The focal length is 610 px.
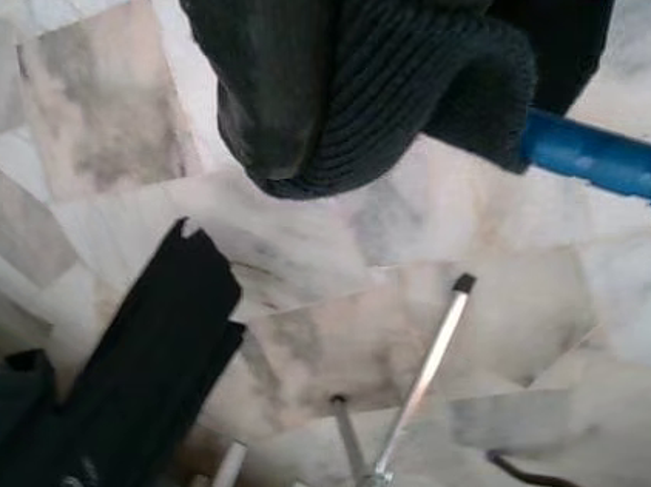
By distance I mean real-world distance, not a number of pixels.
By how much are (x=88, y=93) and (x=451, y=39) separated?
40.93 inches

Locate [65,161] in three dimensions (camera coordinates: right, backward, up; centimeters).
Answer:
(-48.1, -110.6, 15.3)

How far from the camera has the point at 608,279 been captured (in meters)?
0.954

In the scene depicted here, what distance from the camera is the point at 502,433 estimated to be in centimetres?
122.2

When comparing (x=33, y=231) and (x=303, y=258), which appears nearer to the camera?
(x=303, y=258)

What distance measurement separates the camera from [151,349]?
2.627 ft

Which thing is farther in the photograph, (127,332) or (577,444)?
(577,444)

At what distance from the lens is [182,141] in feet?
3.282

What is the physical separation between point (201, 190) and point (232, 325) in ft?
0.811

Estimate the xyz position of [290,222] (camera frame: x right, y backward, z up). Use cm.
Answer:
(-5.9, -104.0, 3.6)

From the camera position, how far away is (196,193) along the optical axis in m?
1.061

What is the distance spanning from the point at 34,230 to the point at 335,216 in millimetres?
677

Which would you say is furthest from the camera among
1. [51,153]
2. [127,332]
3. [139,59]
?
[51,153]

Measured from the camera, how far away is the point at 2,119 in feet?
3.572

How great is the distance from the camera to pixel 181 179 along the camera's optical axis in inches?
41.36

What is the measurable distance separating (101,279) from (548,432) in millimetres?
934

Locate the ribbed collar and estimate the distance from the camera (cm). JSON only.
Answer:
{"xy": [428, 65], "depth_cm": 6.6}

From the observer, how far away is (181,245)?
2.860 feet
